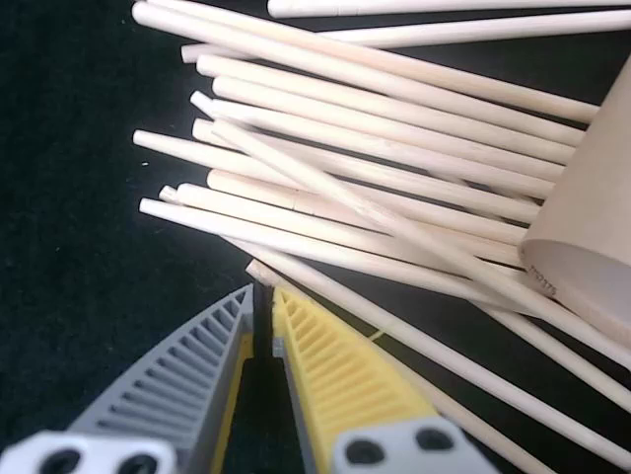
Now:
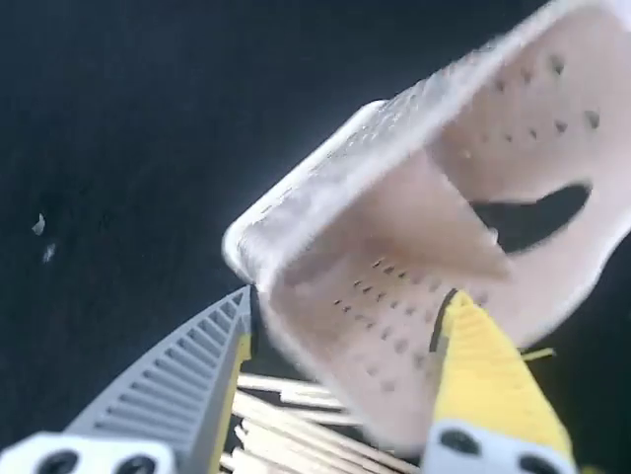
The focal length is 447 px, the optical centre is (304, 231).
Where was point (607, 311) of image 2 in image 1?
out of view
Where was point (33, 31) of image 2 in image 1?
out of view
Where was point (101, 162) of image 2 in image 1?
out of view
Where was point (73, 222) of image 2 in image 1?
out of view
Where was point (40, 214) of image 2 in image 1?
out of view
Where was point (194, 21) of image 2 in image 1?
out of view
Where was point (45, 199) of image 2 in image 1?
out of view
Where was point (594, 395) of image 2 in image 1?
out of view
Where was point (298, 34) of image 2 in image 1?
out of view
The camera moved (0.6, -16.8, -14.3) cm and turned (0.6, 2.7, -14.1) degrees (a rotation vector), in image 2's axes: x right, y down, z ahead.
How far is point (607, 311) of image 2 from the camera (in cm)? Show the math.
In image 1: out of view, so can't triangulate
Depth: about 30.9 cm
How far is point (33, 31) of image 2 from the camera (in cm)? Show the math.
In image 1: out of view, so can't triangulate
Depth: about 27.2 cm
